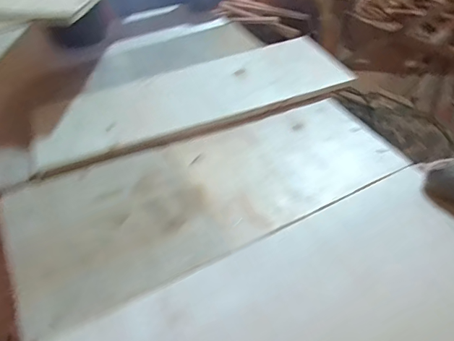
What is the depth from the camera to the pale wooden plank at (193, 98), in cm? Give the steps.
Edges: (33, 151), (340, 62)
True size parallel to the image plane ~ 27.5 cm
Apparent size = sqrt((340 - 33)**2 + (151 - 62)**2) = 320 px
Focal length ~ 410 px
Depth = focal length * true size / apparent size = 410 * 27.5 / 320 = 35.2 cm
